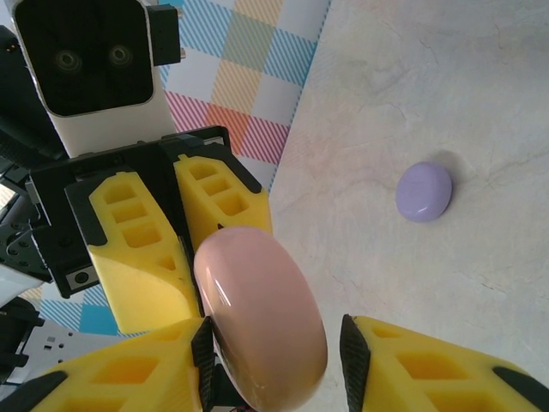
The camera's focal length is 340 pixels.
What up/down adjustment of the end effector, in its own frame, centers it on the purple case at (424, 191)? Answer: 3.0cm down.
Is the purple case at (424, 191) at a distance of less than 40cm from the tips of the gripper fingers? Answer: Yep.
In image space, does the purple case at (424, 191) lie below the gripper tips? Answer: Nope.
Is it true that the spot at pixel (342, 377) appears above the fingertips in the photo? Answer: Nope.
